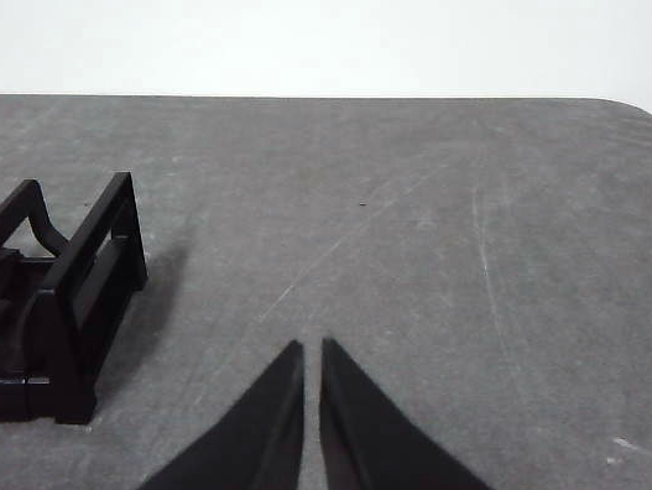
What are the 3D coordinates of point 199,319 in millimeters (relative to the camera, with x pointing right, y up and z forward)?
(-76, -45, 337)

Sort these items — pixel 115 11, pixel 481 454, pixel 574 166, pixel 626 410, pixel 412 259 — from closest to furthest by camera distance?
pixel 481 454 → pixel 626 410 → pixel 412 259 → pixel 574 166 → pixel 115 11

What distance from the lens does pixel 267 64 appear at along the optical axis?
0.691 meters

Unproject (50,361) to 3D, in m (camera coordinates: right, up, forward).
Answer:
(-0.123, -0.052, 0.248)

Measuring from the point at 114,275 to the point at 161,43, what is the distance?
0.451 m

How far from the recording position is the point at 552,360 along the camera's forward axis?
31.9cm

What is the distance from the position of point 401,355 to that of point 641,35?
598 millimetres

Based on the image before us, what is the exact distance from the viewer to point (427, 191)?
0.498m

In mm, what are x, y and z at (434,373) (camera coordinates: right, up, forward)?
(59, -69, 307)

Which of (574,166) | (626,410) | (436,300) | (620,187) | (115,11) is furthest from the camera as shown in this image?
(115,11)

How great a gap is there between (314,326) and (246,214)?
5.75 inches

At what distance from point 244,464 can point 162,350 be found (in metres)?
0.253

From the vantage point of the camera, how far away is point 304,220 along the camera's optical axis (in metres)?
0.444

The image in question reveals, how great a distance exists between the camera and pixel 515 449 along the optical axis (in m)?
0.267

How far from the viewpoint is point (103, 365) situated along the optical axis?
30.2 cm

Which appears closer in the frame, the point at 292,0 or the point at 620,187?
the point at 620,187

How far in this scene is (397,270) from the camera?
1.279 ft

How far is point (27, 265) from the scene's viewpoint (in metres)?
0.341

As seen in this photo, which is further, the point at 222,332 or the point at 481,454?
the point at 222,332

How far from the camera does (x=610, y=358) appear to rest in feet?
1.056

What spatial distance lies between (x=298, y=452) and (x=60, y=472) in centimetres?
18.7

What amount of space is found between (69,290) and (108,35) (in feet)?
1.718

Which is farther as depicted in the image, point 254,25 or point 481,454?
point 254,25
